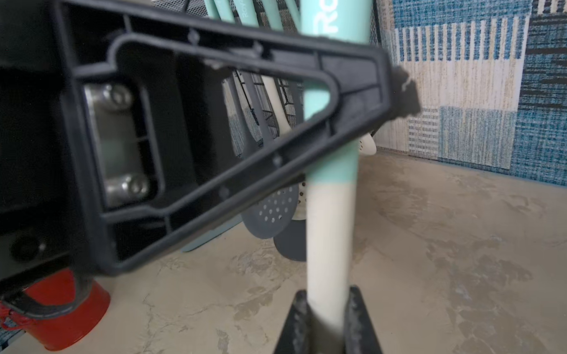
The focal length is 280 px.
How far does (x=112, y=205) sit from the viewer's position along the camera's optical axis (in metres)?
0.08

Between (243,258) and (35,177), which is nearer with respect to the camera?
(35,177)

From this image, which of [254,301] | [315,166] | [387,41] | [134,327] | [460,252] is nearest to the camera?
[315,166]

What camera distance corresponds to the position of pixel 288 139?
68 mm

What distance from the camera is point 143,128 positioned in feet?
0.27

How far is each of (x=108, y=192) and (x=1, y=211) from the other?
0.072ft

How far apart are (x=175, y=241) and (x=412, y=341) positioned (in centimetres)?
35.0

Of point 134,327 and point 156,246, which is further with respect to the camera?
point 134,327

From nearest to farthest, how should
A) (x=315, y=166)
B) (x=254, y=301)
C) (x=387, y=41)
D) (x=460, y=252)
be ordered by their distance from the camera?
(x=315, y=166) → (x=460, y=252) → (x=254, y=301) → (x=387, y=41)

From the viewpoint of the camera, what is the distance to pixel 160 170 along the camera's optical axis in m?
0.08

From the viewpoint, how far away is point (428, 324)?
0.33m

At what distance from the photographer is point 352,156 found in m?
0.07

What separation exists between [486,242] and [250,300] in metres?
0.36

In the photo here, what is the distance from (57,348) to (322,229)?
0.58 meters

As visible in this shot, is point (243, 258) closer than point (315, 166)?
No

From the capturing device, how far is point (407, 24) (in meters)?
0.47

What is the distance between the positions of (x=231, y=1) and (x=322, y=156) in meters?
0.31

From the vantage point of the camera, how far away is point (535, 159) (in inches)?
17.29

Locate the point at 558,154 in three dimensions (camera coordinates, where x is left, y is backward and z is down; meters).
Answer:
(-0.465, -0.410, -0.034)

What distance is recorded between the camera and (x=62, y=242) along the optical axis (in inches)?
3.48

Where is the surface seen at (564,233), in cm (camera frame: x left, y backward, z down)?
(-39.7, -34.9, 7.5)

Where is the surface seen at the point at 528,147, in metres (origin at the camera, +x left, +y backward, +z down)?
(-0.433, -0.436, -0.048)

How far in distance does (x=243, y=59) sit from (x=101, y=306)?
576 mm
